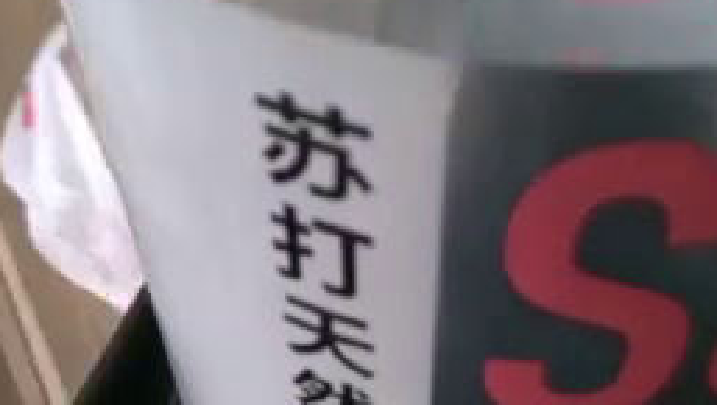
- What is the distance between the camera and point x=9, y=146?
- 64.6 cm
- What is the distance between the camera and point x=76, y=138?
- 58.6 cm
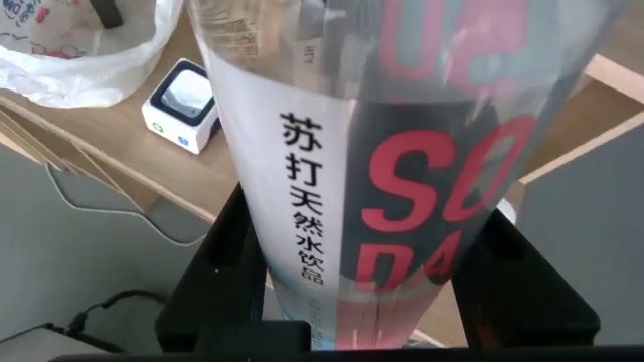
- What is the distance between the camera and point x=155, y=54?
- 56.0 cm
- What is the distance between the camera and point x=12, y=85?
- 39.1 cm
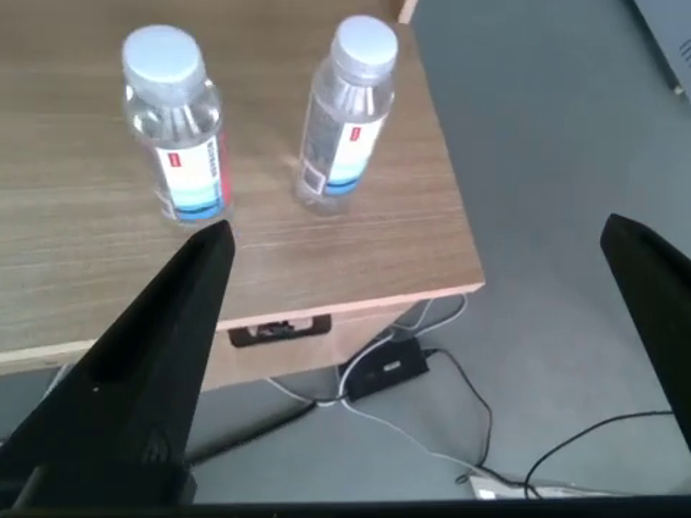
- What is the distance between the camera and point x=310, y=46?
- 52.4 cm
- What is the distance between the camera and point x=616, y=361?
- 130.8 cm
